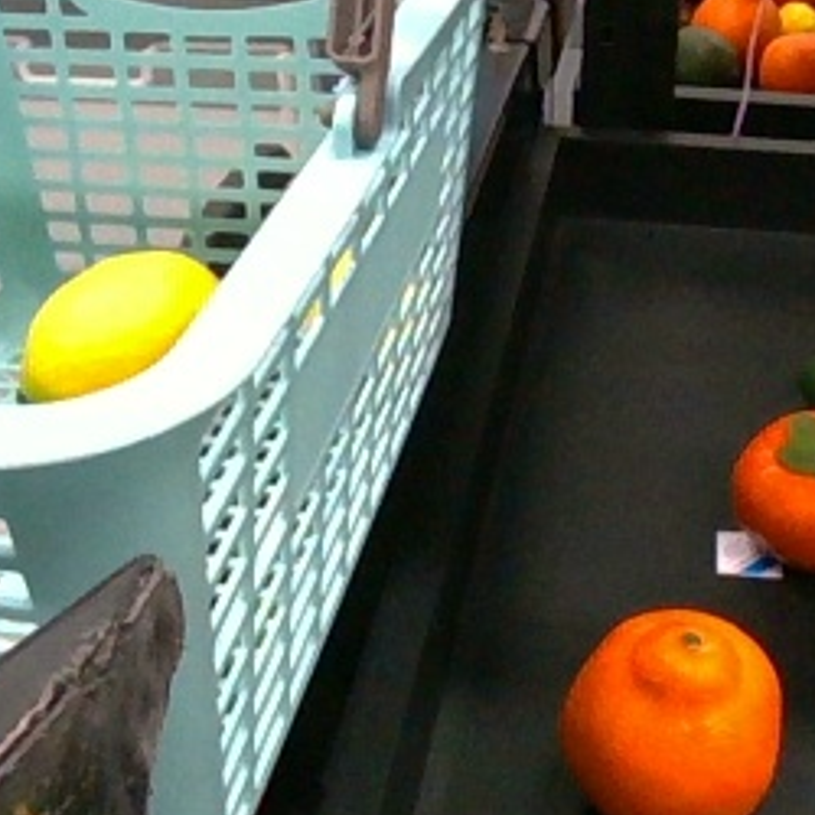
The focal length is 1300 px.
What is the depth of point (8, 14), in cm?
55.0
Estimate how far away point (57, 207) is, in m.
0.593
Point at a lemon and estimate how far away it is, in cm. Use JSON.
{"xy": [118, 324], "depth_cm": 47.5}
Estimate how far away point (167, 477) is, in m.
0.240
